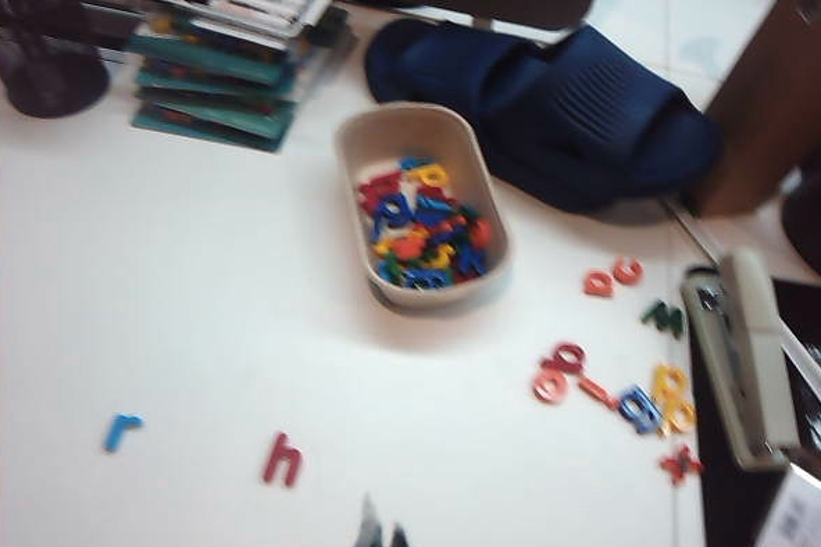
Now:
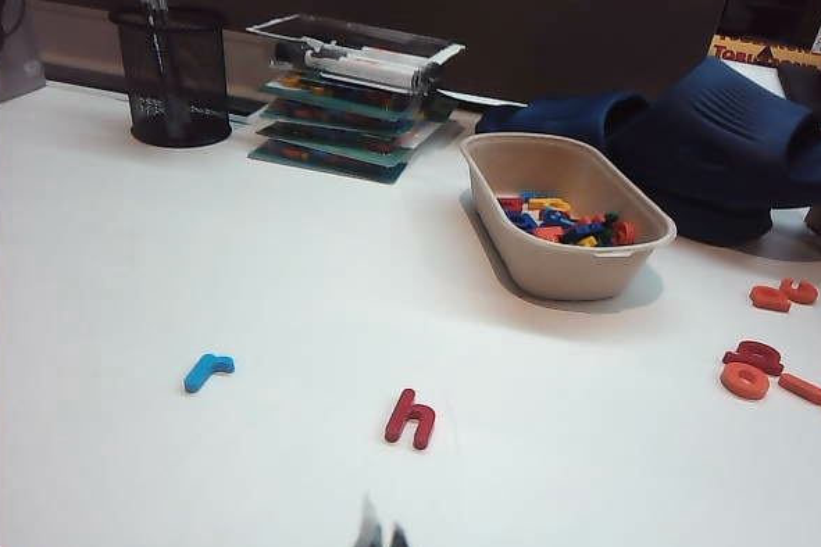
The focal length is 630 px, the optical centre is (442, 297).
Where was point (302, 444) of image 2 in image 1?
[200, 495]
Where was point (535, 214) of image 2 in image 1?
[413, 190]
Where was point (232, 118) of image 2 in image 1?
[105, 56]
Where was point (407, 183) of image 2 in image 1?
[293, 148]
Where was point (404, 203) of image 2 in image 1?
[290, 177]
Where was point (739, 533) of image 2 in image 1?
[509, 537]
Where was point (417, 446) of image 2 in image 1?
[287, 485]
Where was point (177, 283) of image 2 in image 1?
[83, 325]
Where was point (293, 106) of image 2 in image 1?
[168, 65]
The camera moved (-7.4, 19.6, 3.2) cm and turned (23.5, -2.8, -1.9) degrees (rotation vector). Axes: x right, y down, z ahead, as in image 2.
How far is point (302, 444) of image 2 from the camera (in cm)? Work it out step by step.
Match in image 1: (200, 495)
Lens distortion: small
With the camera's turn undone = (200, 495) rotated by (-23.5, 2.8, 1.9) degrees = (166, 824)
Parallax in y = 824 − 444 = 380 px
Pixels from centre = 824 − 297 = 527 px
Depth = (focal length × move down − pixels from centre × move ahead) ÷ parallax = (630 × 19.6 − 527 × 3.2) ÷ 380 = (12348 − 1686.4) ÷ 380 = 10661.6 ÷ 380 = 28.1 cm
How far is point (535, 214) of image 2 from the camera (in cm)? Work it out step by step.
Match in image 1: (413, 190)
Lens distortion: small
With the camera's turn undone = (413, 190) rotated by (-23.5, 2.8, 1.9) degrees = (443, 452)
Parallax in y = 452 − 214 = 238 px
Pixels from centre = 452 − 297 = 155 px
Depth = (focal length × move down − pixels from centre × move ahead) ÷ parallax = (630 × 19.6 − 155 × 3.2) ÷ 238 = (12348 − 496) ÷ 238 = 11852 ÷ 238 = 49.8 cm
